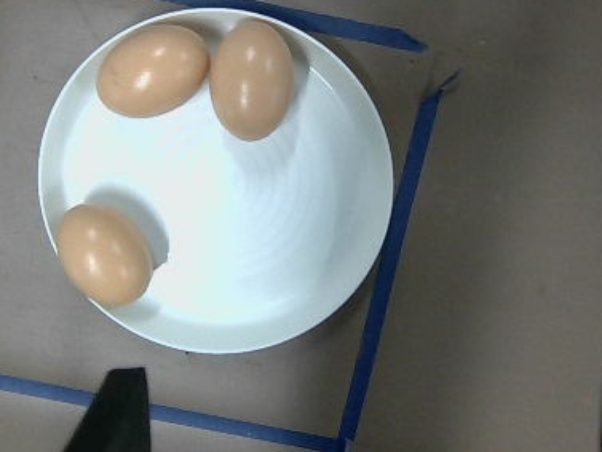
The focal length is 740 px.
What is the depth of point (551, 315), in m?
0.412
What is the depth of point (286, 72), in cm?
36.2
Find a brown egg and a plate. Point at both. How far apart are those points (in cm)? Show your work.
Brown egg: at (99, 246), depth: about 37.7 cm
Plate: at (264, 230), depth: about 40.2 cm
Difference across the image: about 8.3 cm
Depth difference = 40.2 - 37.7 = 2.5 cm
Straight-line distance = sqrt(difference across the image^2 + depth difference^2) = sqrt(8.3^2 + 2.5^2) = 8.7 cm
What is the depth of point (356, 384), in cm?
42.3
